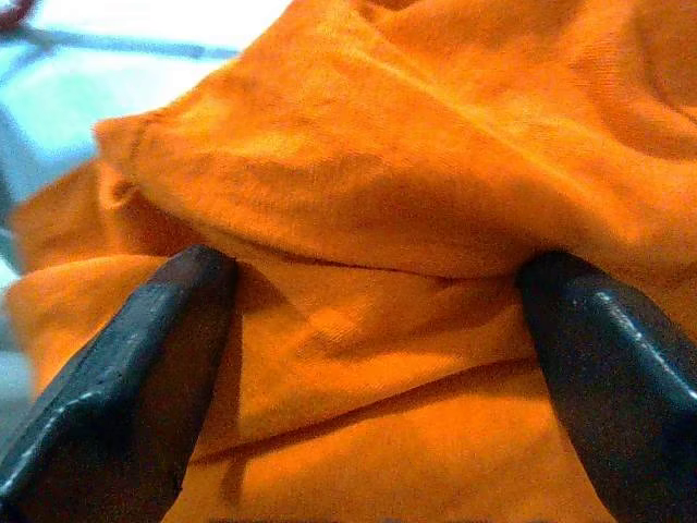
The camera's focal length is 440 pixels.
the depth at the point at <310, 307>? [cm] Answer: 9 cm
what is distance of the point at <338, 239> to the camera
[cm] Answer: 9 cm
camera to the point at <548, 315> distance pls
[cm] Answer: 8 cm
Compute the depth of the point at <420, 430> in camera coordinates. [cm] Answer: 9 cm
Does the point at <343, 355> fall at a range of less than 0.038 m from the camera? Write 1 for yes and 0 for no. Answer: 0
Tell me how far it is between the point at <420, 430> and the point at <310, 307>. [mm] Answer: 32 mm
